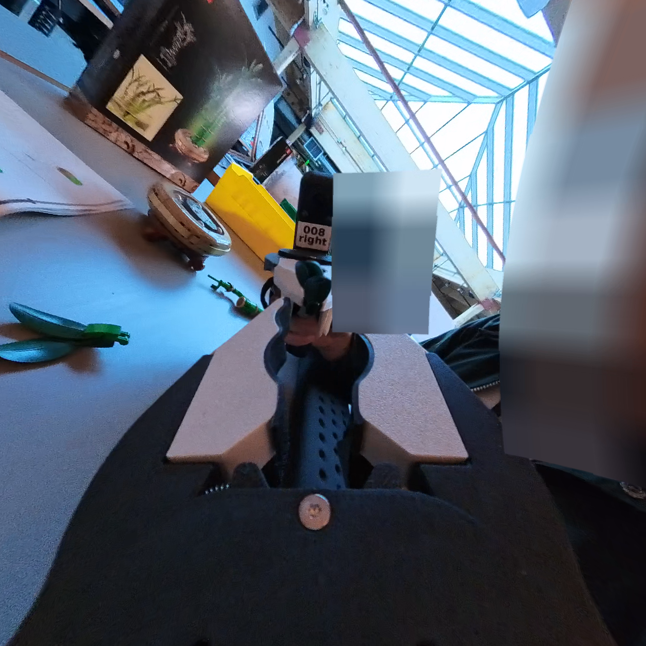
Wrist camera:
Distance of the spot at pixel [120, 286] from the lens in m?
Maybe 0.221 meters.
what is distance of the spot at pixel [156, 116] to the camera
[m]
I'd estimate 0.409 meters.
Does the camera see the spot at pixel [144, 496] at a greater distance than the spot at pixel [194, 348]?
no
